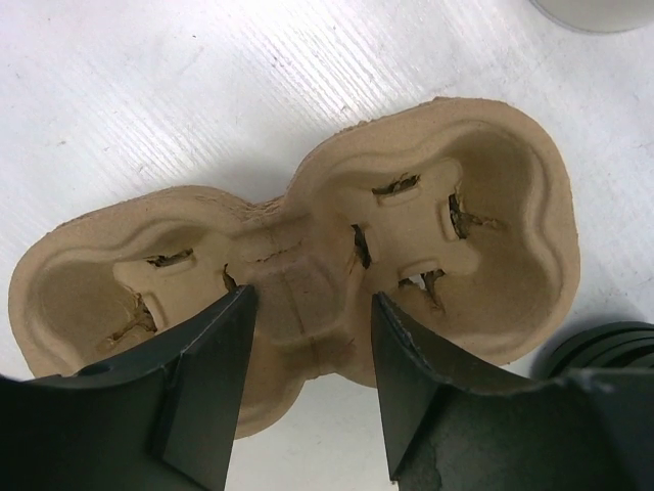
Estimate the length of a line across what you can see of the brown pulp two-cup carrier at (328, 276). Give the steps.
Physical span ≈ 21.2 cm
Edges: (32, 371), (572, 199)
Apparent span = √((572 − 32)² + (371 − 199)²) = 567 px
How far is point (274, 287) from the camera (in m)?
0.150
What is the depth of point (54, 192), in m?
0.200
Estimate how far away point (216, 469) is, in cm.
10.2
